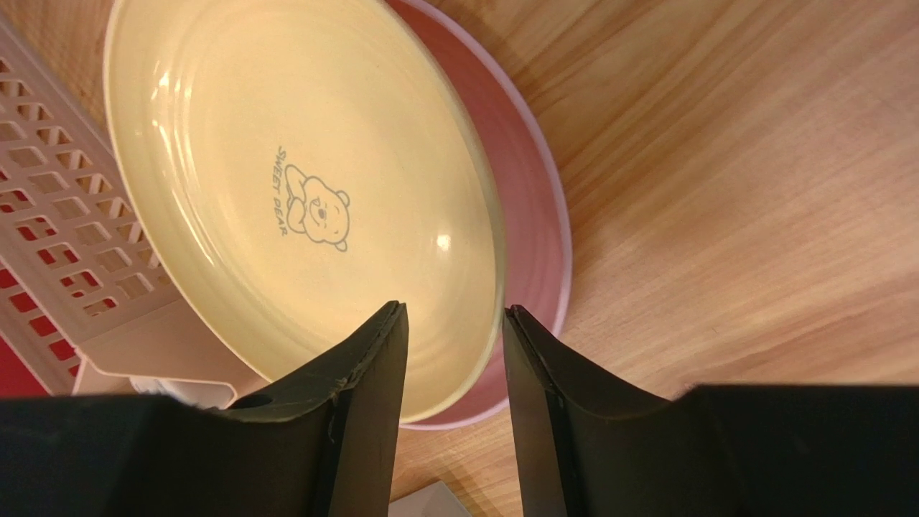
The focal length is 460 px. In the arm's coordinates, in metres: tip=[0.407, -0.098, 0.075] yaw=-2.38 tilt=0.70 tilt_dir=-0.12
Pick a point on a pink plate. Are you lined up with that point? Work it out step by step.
Pink plate: at (531, 194)
Going straight down, the gripper lands at: (509, 261)
Error right in the image ≈ 0.009 m
Error up in the image ≈ 0.028 m
Image right, in the arm's axes = (cos(yaw), sin(yaw)) = (cos(-2.38), sin(-2.38)) = (-0.724, -0.690)
Image up, in the arm's axes = (-sin(yaw), cos(yaw)) = (0.690, -0.724)
Move = error right × image right + error up × image up = 0.009 × (-0.724, -0.690) + 0.028 × (0.690, -0.724) = (0.013, -0.026) m
New position = tip + move = (0.407, -0.098) + (0.013, -0.026) = (0.420, -0.124) m
Length of the move = √(0.013² + (-0.026)²) = 0.029 m
Lined up (within 0.02 m)? 0.029 ≥ 0.02, so no
